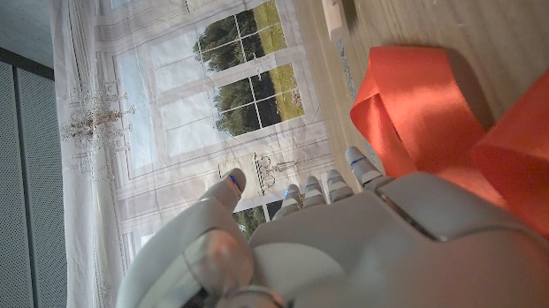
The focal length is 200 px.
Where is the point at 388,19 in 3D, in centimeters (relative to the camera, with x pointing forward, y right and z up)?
(17.0, 9.5, 10.3)

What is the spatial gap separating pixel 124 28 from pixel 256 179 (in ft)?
2.148

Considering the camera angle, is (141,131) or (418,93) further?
(141,131)

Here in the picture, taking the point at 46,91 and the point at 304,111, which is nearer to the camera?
the point at 304,111

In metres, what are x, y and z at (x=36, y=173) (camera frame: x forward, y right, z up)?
(0.913, -1.153, -0.088)

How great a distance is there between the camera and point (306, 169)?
1.748ft

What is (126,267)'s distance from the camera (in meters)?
0.545

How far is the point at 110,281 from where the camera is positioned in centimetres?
53.9

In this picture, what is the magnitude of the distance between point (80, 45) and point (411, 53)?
3.144ft

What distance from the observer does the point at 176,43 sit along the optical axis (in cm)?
62.2

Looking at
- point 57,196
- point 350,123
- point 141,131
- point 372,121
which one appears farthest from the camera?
point 57,196

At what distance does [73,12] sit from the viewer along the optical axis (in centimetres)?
67.7

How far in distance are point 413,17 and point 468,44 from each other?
1.92 inches

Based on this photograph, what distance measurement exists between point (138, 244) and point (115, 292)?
0.439ft

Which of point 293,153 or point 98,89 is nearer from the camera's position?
point 293,153

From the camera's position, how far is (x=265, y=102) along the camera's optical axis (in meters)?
0.565

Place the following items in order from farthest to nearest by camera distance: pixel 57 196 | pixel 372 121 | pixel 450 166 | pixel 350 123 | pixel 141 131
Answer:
pixel 57 196, pixel 141 131, pixel 350 123, pixel 372 121, pixel 450 166

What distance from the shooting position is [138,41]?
2.108 feet

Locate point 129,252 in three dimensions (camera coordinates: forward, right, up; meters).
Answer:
(0.551, -0.422, -0.265)

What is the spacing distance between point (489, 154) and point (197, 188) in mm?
568

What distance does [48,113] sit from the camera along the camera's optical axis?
3.120 ft

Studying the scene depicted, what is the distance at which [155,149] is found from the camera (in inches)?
22.87

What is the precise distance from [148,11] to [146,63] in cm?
17.1
